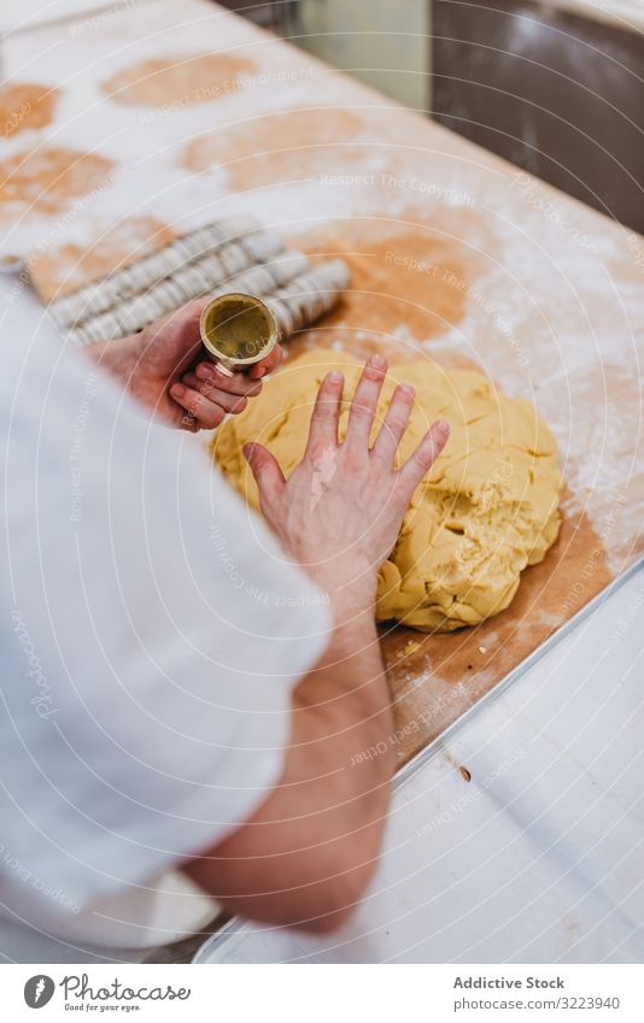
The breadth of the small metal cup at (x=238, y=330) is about 6.5 centimetres.
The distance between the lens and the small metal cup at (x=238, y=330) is 88.1 centimetres.
